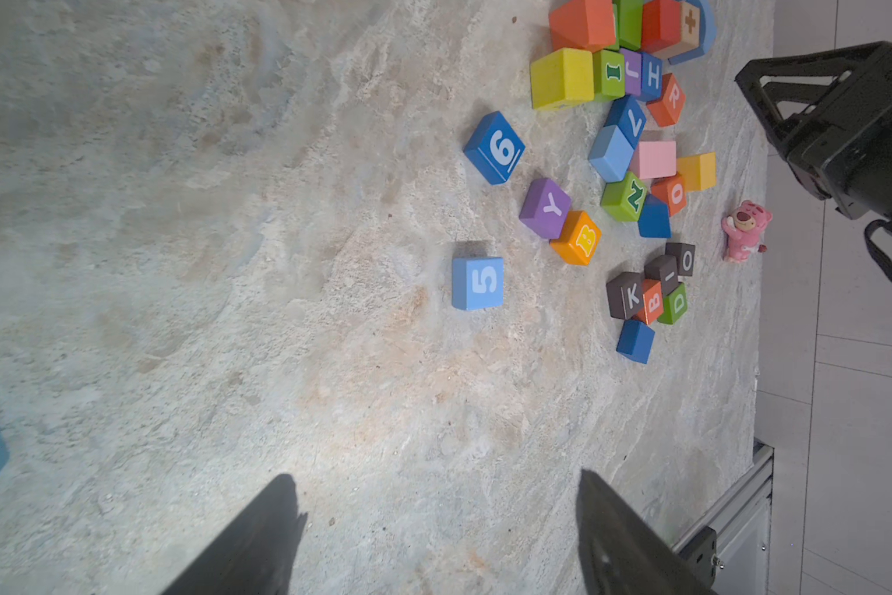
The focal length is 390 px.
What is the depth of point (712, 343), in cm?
46.9
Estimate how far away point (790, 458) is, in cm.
59.8
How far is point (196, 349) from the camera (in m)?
0.170
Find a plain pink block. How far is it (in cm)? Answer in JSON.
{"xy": [656, 154], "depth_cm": 33.5}
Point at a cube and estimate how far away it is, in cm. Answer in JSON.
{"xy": [547, 203], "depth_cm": 26.6}
